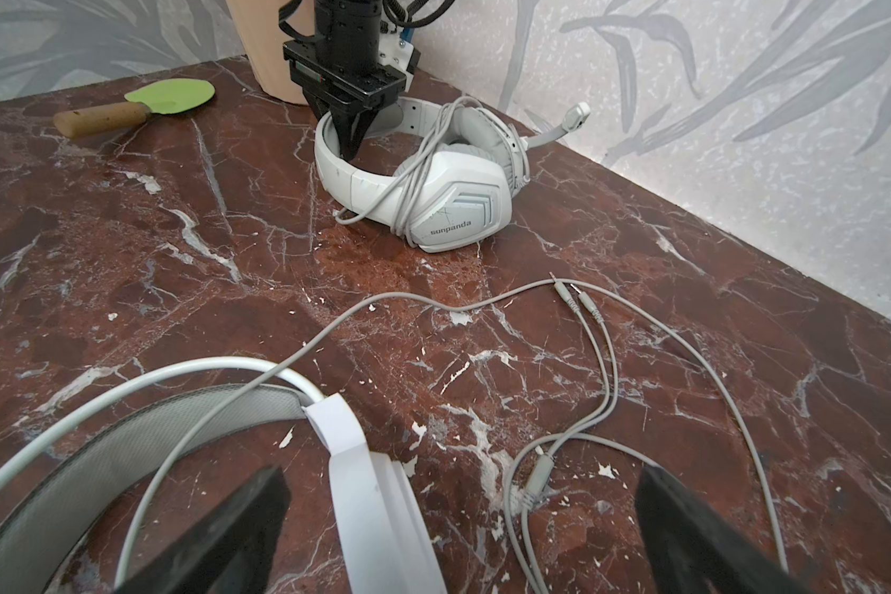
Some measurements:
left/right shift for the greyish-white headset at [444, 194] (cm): left: 0.6
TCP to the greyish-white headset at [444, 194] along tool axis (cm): 24.2
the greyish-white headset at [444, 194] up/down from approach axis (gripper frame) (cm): up: 1.0
